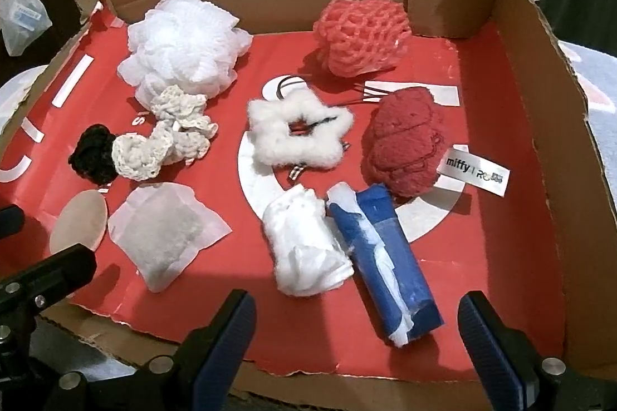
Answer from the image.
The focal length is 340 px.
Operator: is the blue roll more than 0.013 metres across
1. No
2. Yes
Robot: 2. Yes
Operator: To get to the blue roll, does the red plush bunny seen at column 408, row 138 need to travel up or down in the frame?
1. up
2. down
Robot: 2. down
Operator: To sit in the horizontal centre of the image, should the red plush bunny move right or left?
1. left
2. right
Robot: 1. left
